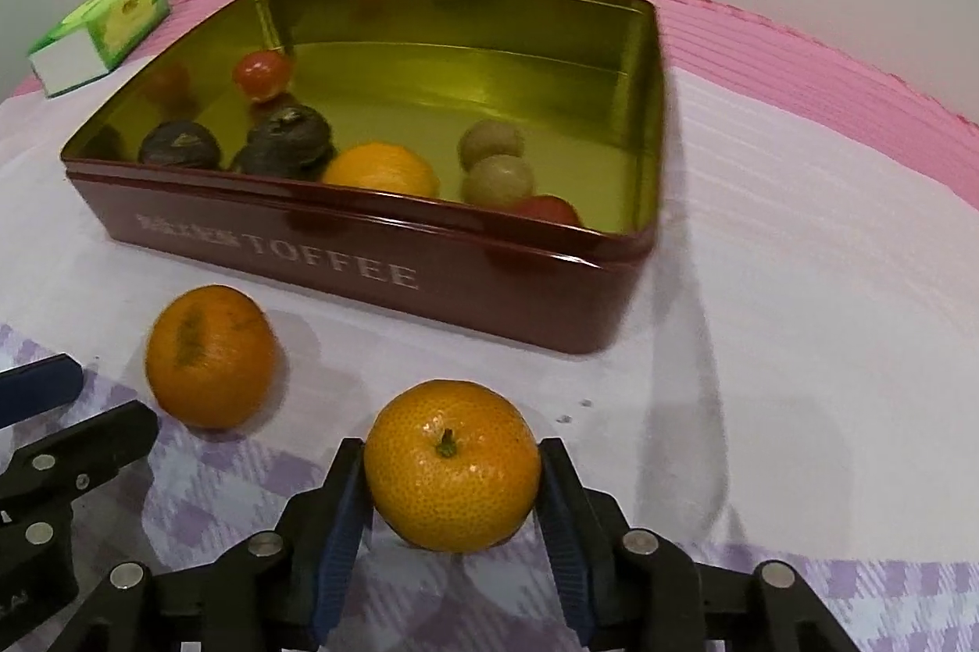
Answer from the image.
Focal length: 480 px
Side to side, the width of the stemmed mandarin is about 40mm.
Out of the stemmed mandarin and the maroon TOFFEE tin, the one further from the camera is the maroon TOFFEE tin.
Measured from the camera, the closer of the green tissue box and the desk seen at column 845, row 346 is the desk.
